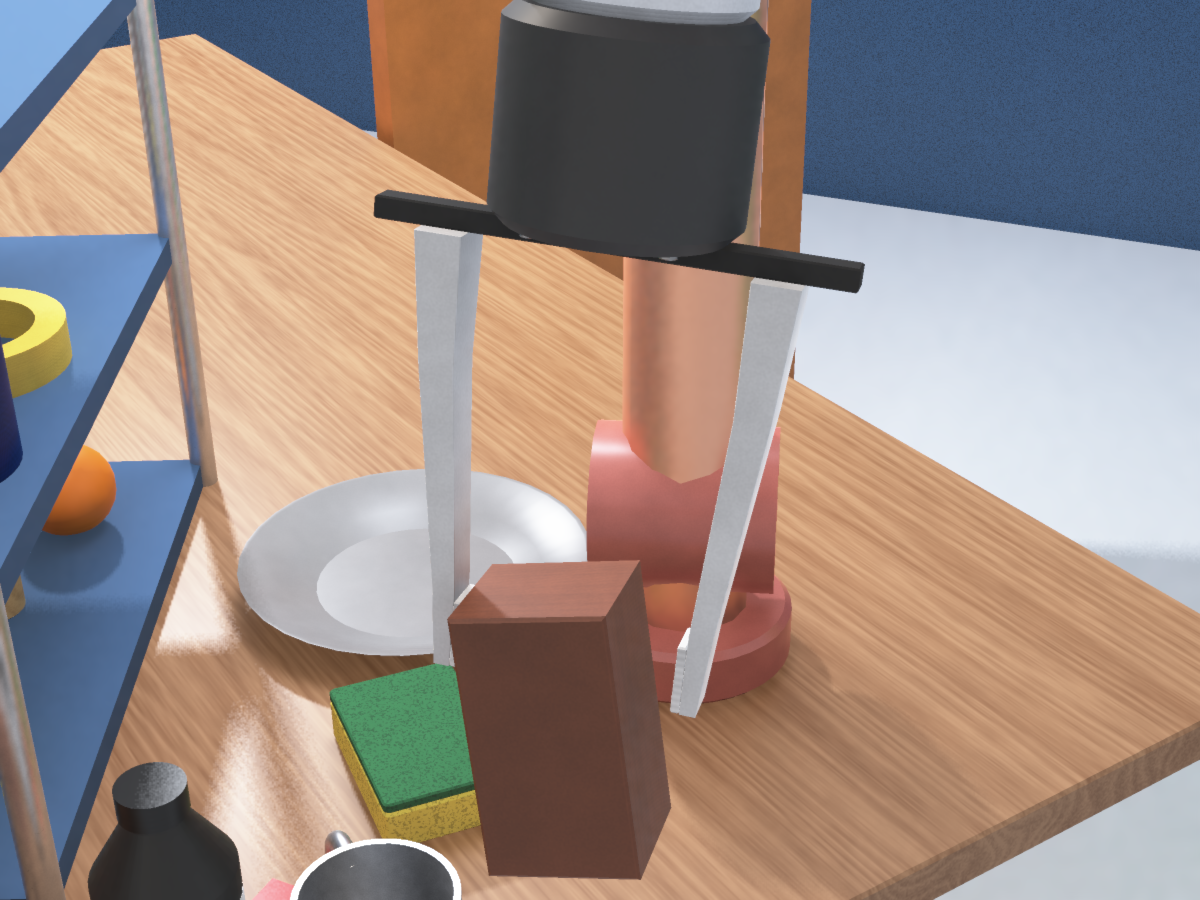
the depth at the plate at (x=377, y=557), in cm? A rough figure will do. 114 centimetres.
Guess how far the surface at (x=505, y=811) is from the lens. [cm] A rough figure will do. 46 centimetres.
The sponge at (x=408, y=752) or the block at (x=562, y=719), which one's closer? The block.
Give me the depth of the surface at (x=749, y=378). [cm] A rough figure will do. 42 centimetres.
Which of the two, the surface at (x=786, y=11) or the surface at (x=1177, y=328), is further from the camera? The surface at (x=1177, y=328).
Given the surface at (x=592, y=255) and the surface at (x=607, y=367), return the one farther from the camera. The surface at (x=592, y=255).
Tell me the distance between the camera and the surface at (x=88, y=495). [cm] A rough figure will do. 111 centimetres.
